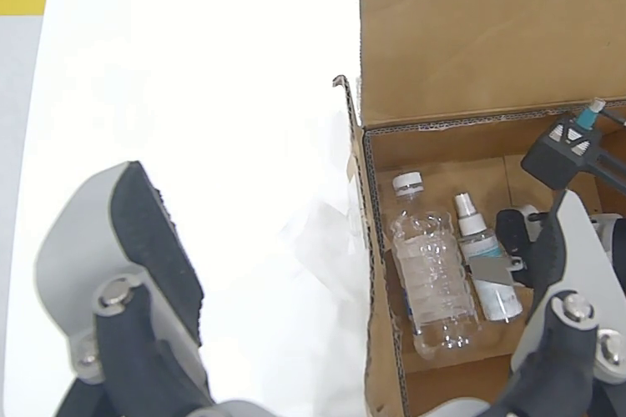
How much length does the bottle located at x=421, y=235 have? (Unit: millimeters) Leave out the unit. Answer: 181
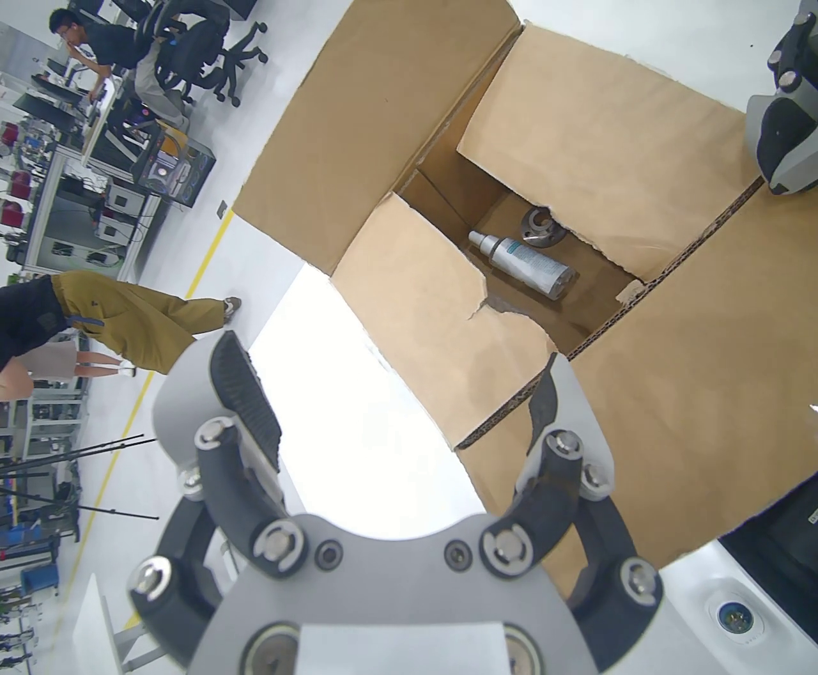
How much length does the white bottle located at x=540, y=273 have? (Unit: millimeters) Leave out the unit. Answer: 137
